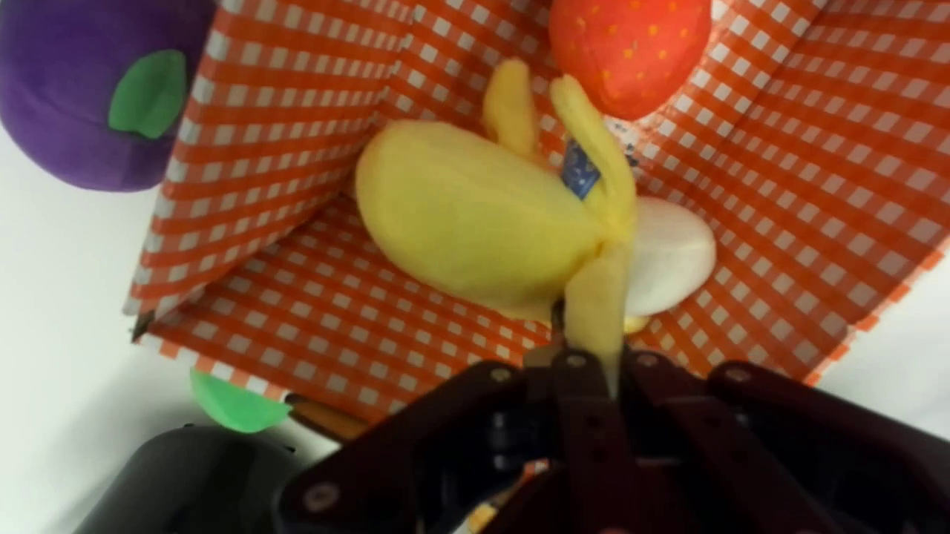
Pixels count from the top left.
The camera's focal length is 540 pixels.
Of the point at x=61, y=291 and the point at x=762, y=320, the point at x=762, y=320 is higher.
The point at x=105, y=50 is 60 mm above the table.
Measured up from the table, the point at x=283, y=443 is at 0 mm.
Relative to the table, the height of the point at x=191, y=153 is 99 mm.
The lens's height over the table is 226 mm.
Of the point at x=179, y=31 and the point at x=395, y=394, the point at x=179, y=31 is lower.
